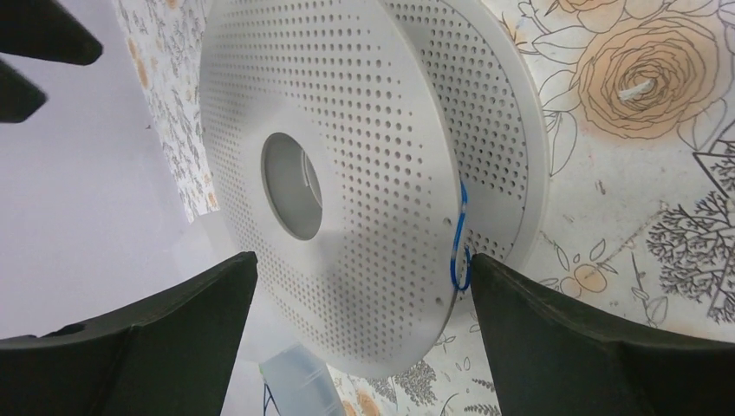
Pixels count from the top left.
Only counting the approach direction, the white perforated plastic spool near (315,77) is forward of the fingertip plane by 4.7 centimetres.
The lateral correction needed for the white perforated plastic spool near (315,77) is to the left.
